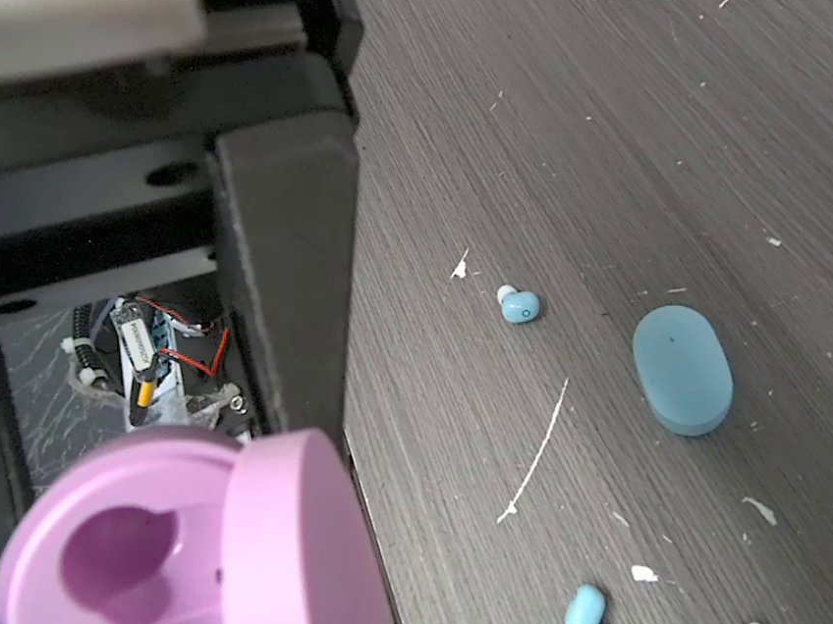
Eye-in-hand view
- Tell me the width of the blue oval case at (682, 363) in the real world.
(A) 2.0 centimetres (B) 0.5 centimetres (C) 1.0 centimetres (D) 4.1 centimetres
- (D) 4.1 centimetres
- How far off is the blue oval case at (682, 363) from whoever took this picture?
(A) 31.4 centimetres (B) 15.6 centimetres
- (A) 31.4 centimetres
- The pink charging case at (171, 514) — depth?
(A) 9.5 centimetres (B) 6.1 centimetres
- (A) 9.5 centimetres
- Whats the length of the blue oval case at (682, 363)
(A) 26.3 centimetres (B) 12.6 centimetres (C) 6.0 centimetres
- (C) 6.0 centimetres
